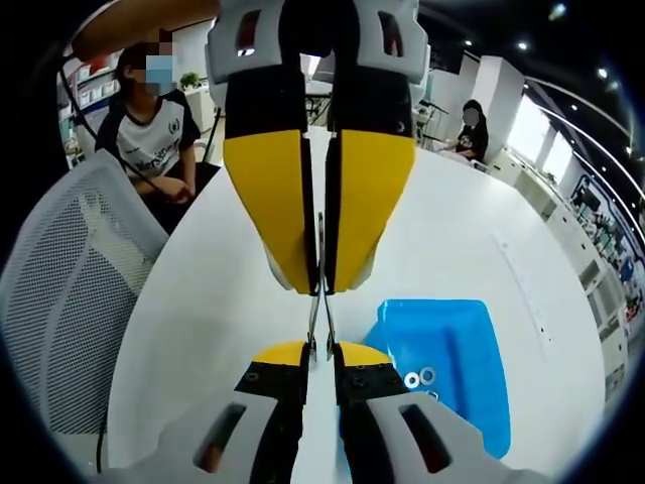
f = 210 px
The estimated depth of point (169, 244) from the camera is 22.3 cm.
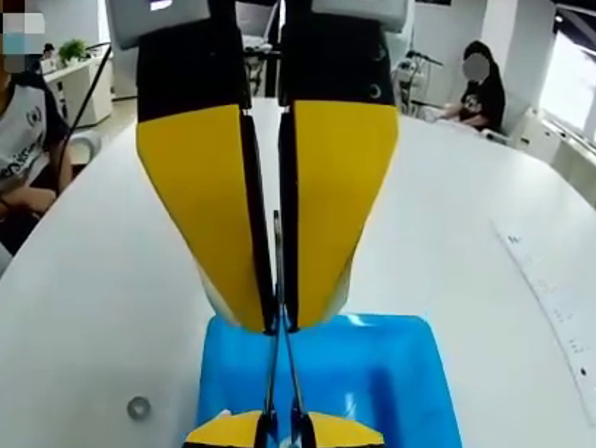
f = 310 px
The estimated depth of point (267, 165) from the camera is 39.9 cm.
